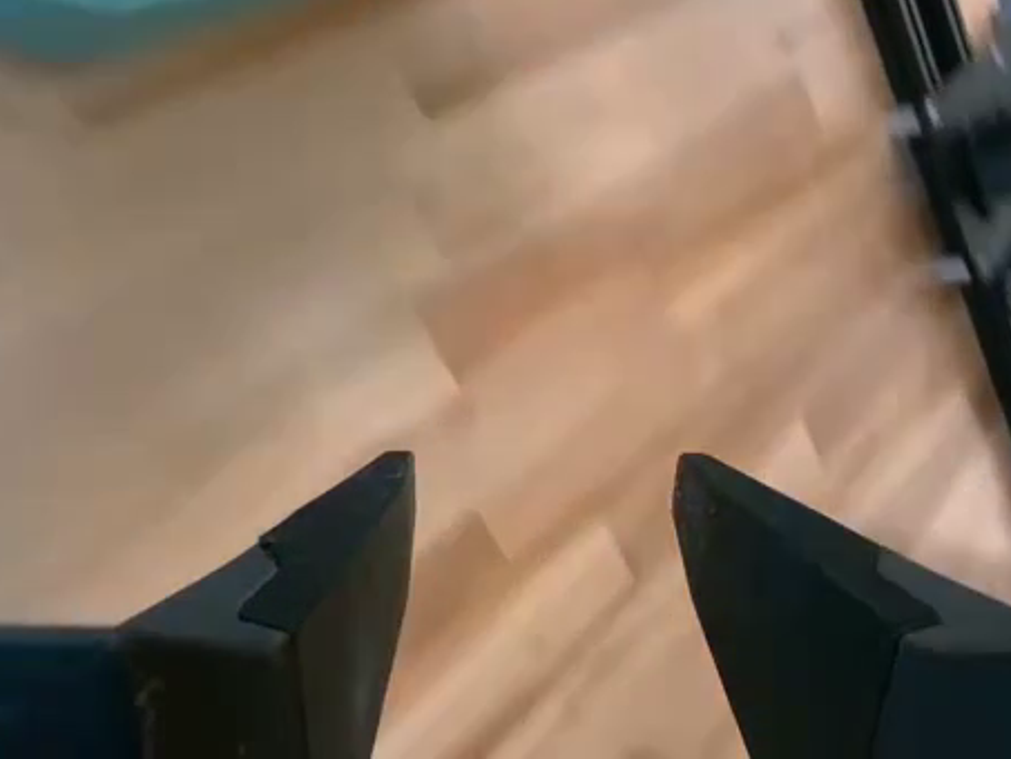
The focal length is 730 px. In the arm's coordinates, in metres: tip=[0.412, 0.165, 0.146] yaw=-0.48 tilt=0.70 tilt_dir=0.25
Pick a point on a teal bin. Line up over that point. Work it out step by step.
Teal bin: at (68, 10)
Spot straight below the gripper: (273, 460)
Offset right in the picture ≈ -0.067 m
Offset up in the picture ≈ 0.099 m
Picture right, in the arm's axes = (cos(yaw), sin(yaw)) = (cos(-0.48), sin(-0.48)) = (0.887, -0.462)
Picture up, in the arm's axes = (-sin(yaw), cos(yaw)) = (0.462, 0.887)
Move = offset right · picture right + offset up · picture up = -0.067 · (0.887, -0.462) + 0.099 · (0.462, 0.887) = (-0.014, 0.119) m
Goal = tip + move = (0.412, 0.165) + (-0.014, 0.119) = (0.398, 0.284) m
Distance to move = √((-0.014)² + 0.119²) = 0.120 m
Already lined up (within 0.02 m)? 0.120 ≥ 0.02, so no
